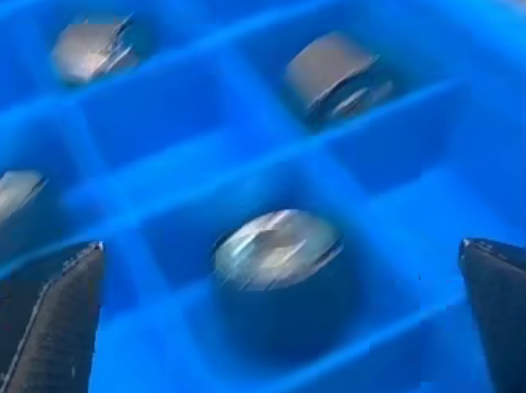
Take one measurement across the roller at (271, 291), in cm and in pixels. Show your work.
True size ≈ 3.4 cm
Endpoints: (220, 308), (354, 264)
Size in the image = √((354 − 220)² + (308 − 264)²) = 141 px
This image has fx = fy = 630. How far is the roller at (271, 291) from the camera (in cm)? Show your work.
Depth = focal length × true size / size in the image = 630 × 3.4 / 141 = 15.2 cm
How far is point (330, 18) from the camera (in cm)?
20.6
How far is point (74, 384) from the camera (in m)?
0.084
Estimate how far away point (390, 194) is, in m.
0.190
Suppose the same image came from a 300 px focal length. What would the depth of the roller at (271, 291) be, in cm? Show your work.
Depth = focal length × true size / size in the image = 300 × 3.4 / 141 = 7.2 cm
